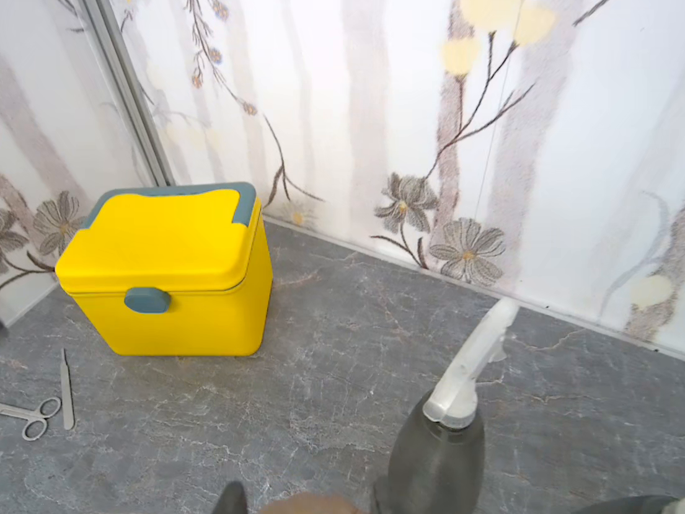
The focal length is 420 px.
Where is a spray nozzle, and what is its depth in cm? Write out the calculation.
Pixel: (452, 400)
Edge pixels: (442, 424), (511, 300)
Span in pixels = √((511 − 442)² + (424 − 300)²) = 142 px
Actual span ≈ 9.4 cm
Depth = focal length × actual span / span in pixels = 420 × 9.4 / 142 = 27.8 cm
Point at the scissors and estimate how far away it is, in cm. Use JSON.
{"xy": [35, 415], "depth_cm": 51.7}
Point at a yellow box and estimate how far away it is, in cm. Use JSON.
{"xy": [167, 265], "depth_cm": 44.4}
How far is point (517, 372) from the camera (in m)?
0.484
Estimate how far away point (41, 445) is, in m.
0.490
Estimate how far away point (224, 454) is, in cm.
45.8
